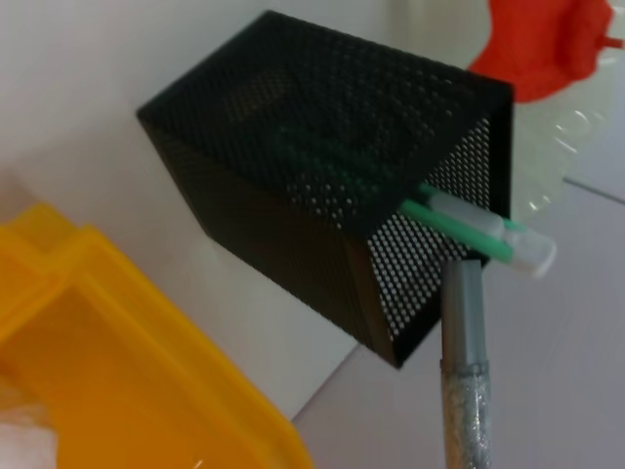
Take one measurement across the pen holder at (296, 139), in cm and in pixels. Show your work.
Real size ≈ 9.9 cm
Edges: (253, 266), (402, 53)
Apparent size = √((402 - 253)² + (266 - 53)²) = 260 px
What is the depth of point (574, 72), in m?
0.320
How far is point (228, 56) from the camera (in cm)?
22.3
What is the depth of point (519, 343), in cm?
38.0
